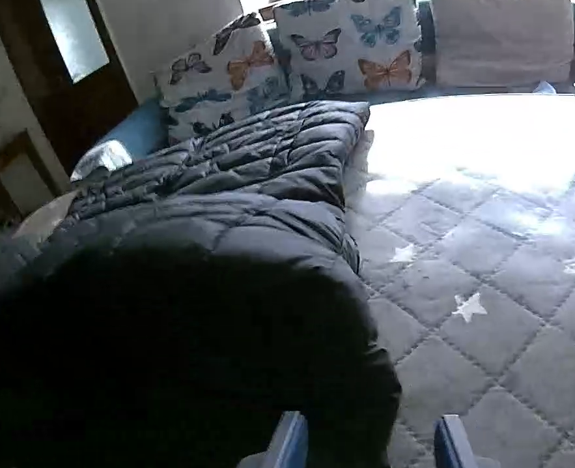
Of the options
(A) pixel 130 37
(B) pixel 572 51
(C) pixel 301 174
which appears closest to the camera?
(C) pixel 301 174

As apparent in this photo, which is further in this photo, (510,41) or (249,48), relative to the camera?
(249,48)

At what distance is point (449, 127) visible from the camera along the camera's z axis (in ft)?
1.319

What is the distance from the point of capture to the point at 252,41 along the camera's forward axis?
1720mm

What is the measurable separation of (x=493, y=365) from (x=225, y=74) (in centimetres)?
185.7

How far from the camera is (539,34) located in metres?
1.203

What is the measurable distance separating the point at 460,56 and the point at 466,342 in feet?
5.014

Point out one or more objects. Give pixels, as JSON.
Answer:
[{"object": "smooth dark mound", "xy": [157, 376]}, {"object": "dark door", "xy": [60, 30]}]

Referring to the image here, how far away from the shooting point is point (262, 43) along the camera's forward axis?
1.718 metres

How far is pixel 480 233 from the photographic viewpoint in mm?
252

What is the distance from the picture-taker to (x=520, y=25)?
122.2 cm

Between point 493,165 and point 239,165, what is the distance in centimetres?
23.6

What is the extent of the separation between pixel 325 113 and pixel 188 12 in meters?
1.860

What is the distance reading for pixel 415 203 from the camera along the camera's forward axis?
30.3cm

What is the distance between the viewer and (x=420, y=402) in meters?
0.168

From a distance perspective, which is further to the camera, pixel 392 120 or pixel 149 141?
pixel 149 141

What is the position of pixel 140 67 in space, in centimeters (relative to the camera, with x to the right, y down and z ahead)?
(-87.0, -98.0, 208.0)

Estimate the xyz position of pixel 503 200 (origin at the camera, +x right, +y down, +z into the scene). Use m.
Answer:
(0.161, -0.031, 0.274)
